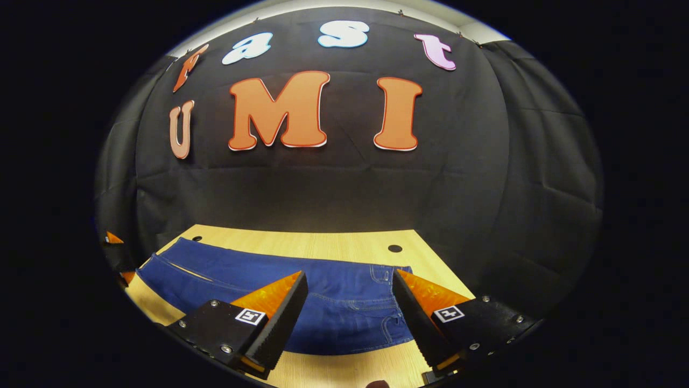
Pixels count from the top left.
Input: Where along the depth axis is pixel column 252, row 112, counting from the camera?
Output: Roughly 40.7 centimetres
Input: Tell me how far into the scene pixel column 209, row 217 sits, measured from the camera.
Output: Roughly 54.8 centimetres
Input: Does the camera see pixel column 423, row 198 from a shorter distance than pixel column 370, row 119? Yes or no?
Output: No
